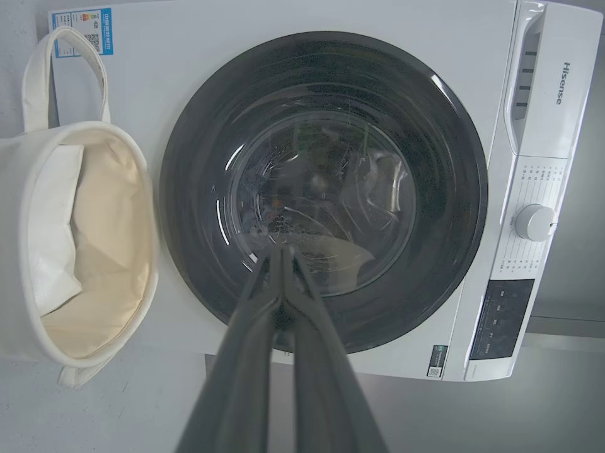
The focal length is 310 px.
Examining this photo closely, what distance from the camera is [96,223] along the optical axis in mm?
499

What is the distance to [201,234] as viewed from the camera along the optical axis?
19.49 inches

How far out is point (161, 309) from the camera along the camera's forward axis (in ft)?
1.919

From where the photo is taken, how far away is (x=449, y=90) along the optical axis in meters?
0.404

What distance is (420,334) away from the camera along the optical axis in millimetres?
549

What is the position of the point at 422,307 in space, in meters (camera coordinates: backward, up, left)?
(-0.474, -0.122, -0.178)

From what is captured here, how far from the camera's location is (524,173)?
0.463 m

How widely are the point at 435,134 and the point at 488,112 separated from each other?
3.25 inches

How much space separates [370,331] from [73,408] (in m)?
0.643

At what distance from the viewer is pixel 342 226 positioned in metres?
0.523

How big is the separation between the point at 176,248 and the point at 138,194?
111mm

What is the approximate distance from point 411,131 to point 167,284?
1.588 feet

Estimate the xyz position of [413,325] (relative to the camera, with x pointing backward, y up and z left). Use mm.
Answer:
(-477, -150, -167)

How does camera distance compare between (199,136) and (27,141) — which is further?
(199,136)

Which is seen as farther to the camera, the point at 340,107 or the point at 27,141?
the point at 340,107

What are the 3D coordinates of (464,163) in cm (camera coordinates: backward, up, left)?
(-43.3, 8.6, -22.1)

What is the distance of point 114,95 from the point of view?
464 mm

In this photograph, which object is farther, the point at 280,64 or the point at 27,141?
the point at 280,64

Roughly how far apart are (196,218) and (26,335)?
25.0cm

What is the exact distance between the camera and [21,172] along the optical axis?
0.834ft

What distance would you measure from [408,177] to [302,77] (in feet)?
0.714
